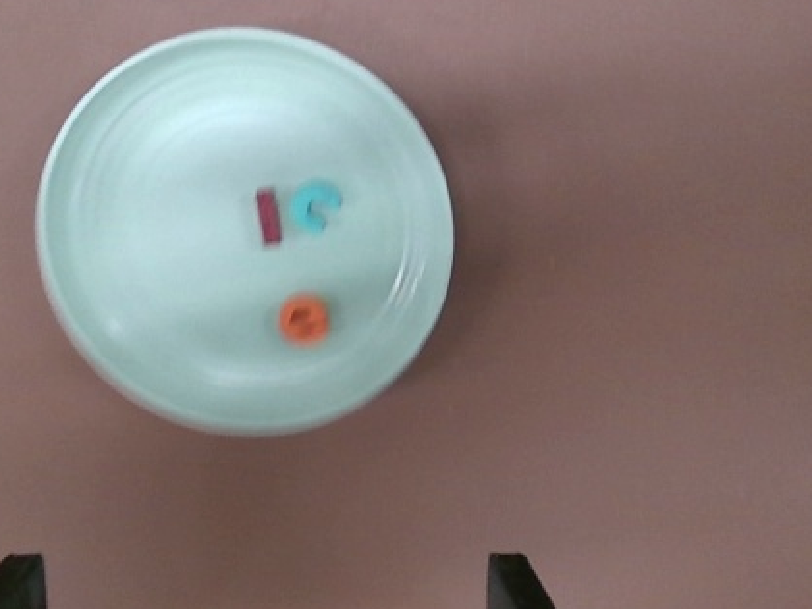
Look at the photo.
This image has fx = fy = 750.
Width-wise, the green plate near 218,143 comes in at 20 centimeters.
